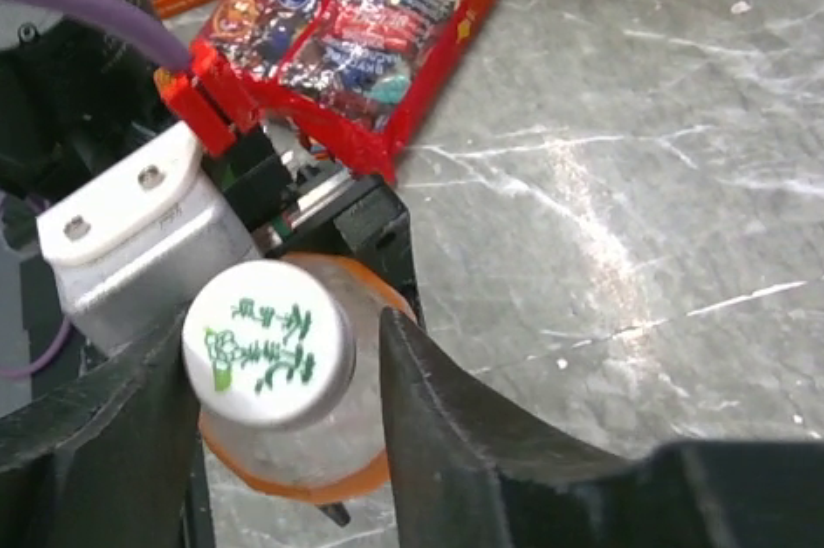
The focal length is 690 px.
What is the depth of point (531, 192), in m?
0.457
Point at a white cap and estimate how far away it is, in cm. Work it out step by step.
Position in the image: (267, 332)
Opposite edges: (184, 343), (353, 343)
Size in the image = 353 − 184 = 169 px
Actual size ≈ 3.0 cm
Distance = focal length × actual size / size in the image = 690 × 3.0 / 169 = 12.2 cm
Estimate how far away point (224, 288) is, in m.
0.127
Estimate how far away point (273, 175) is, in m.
0.154
